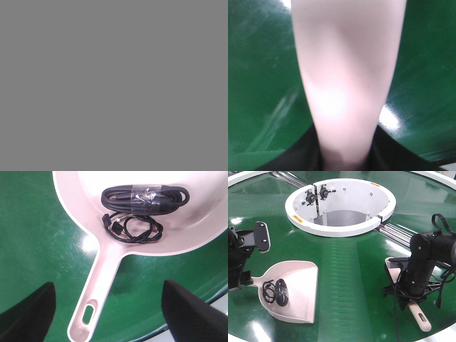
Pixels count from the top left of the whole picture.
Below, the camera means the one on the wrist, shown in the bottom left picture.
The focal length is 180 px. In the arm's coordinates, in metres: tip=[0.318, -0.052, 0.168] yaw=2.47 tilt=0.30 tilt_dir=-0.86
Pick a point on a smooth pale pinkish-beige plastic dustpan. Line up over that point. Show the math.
Smooth pale pinkish-beige plastic dustpan: pixel (199, 192)
Where the gripper would land: (128, 253)
Error right in the image ≈ 0.073 m
Error up in the image ≈ 0.066 m
Image right, in the arm's axes = (cos(yaw), sin(yaw)) = (cos(2.47), sin(2.47)) = (-0.783, 0.622)
Image up, in the arm's axes = (-sin(yaw), cos(yaw)) = (-0.622, -0.783)
Move = error right × image right + error up × image up = 0.073 × (-0.783, 0.622) + 0.066 × (-0.622, -0.783) = (-0.098, -0.006) m
Goal = tip + move = (0.318, -0.052) + (-0.098, -0.006) = (0.220, -0.058) m
Distance to move = √((-0.098)² + (-0.006)²) = 0.098 m
Lined up before moving (within 0.02 m)? 0.098 ≥ 0.02, so no
